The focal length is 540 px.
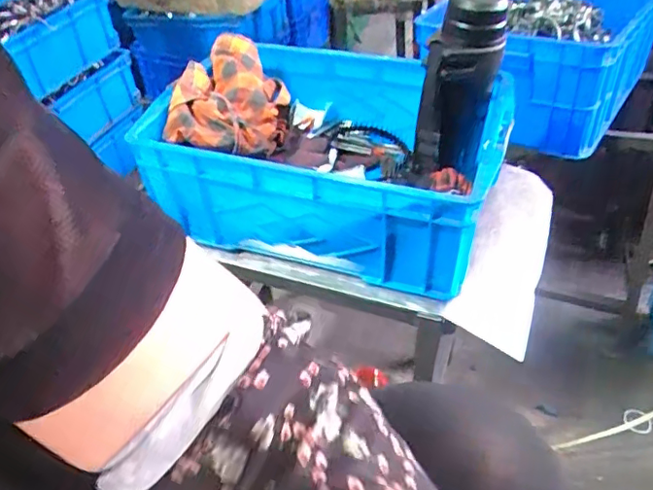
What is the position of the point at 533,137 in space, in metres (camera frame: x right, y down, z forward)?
(0.371, -0.192, 0.961)

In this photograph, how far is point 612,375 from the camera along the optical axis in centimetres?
115.4

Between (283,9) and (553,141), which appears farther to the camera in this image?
(283,9)

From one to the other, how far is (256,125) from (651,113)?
821 millimetres

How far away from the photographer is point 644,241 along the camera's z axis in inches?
55.77

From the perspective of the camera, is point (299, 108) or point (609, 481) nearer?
point (299, 108)

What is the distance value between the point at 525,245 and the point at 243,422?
0.648 m

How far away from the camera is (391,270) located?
692 mm

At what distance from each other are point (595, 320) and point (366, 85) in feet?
2.848

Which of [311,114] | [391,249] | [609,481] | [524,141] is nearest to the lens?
[391,249]

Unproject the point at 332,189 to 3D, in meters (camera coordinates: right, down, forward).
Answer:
(0.007, -0.063, 0.604)

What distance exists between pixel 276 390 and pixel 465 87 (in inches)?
24.50

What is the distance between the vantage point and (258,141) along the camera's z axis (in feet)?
2.499

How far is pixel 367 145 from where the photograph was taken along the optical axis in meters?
0.866

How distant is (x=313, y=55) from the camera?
2.683 feet

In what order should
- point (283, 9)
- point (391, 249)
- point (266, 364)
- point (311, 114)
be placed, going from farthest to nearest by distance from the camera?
point (283, 9) → point (311, 114) → point (391, 249) → point (266, 364)

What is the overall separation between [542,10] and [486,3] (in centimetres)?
58.5

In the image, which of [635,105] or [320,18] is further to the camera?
[320,18]

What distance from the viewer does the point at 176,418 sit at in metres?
0.171

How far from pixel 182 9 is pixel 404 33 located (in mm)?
702

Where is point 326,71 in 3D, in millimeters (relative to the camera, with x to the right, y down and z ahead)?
(-1, -265, 820)

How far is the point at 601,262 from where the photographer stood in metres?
1.533

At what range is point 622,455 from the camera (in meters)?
1.123
